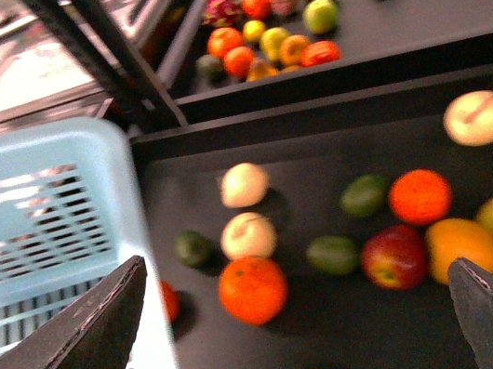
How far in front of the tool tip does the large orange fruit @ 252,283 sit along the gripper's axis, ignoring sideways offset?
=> Close to 295 mm.
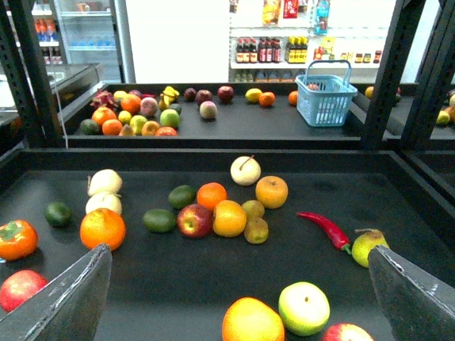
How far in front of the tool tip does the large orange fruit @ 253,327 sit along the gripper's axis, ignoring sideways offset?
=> Close to 217 mm.
